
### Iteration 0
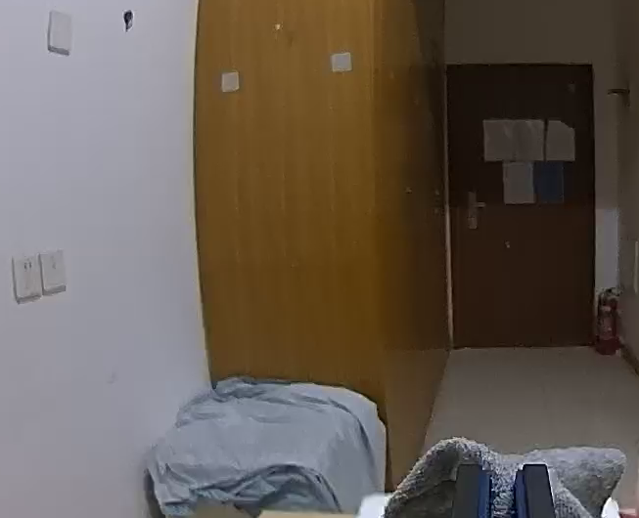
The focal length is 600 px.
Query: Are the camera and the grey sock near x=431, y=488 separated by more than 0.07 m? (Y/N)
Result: Y

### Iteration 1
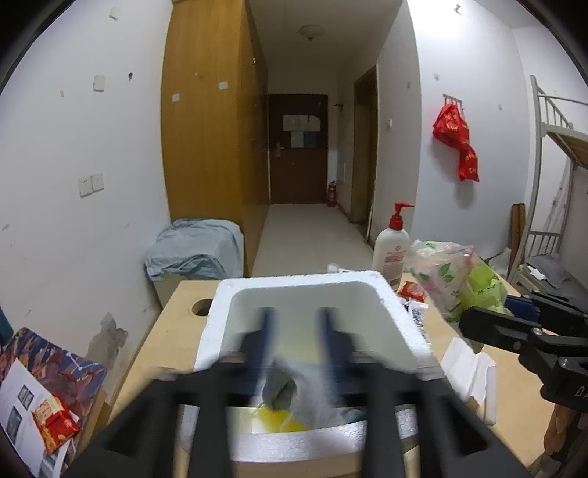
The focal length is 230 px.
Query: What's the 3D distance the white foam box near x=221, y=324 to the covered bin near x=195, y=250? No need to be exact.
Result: approx. 1.2 m
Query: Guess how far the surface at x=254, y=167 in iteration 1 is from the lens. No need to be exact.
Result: approx. 2.1 m
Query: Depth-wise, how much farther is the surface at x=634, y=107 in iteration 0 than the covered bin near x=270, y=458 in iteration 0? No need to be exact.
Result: approx. 1.8 m
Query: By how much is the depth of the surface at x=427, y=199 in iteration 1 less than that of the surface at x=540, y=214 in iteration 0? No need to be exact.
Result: 2.6 m
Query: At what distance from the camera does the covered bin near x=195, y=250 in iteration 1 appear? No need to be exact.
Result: approx. 1.2 m
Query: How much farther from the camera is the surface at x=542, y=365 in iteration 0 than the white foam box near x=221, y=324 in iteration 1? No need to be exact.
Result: 3.5 m
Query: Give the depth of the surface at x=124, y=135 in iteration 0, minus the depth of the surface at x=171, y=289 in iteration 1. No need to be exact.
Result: 0.3 m
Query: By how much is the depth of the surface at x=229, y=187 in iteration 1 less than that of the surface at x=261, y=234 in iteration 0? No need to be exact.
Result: 0.4 m
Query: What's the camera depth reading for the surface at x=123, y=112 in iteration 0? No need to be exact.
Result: approx. 1.5 m
